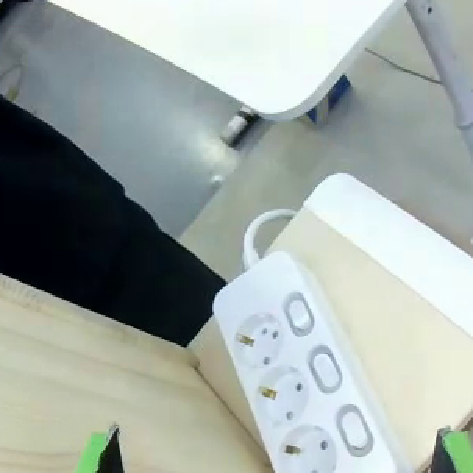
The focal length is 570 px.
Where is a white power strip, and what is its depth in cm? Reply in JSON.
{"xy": [341, 465], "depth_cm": 30.6}
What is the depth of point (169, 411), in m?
0.326
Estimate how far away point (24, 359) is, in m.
0.254
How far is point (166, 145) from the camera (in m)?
2.283
